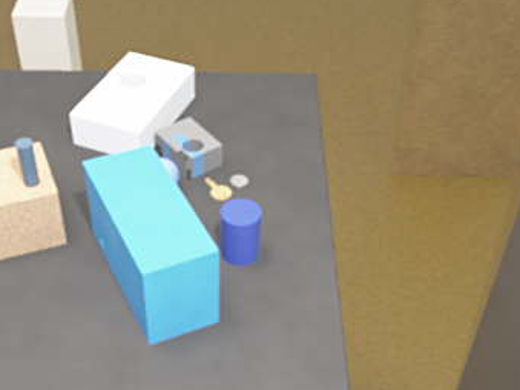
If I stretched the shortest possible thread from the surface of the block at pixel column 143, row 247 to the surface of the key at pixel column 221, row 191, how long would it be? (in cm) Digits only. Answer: 7.1
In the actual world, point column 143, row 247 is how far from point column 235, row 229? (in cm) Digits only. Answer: 12.2
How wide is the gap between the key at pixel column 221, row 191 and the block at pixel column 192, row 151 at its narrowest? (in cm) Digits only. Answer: 1.2
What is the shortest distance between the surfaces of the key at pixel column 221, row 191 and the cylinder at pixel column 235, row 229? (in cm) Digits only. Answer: 6.7
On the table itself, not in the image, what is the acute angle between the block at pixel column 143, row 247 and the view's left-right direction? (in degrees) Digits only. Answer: 64
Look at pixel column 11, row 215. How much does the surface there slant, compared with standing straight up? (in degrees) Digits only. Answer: 0
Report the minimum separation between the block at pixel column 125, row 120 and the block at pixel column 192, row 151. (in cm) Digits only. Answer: 0.6
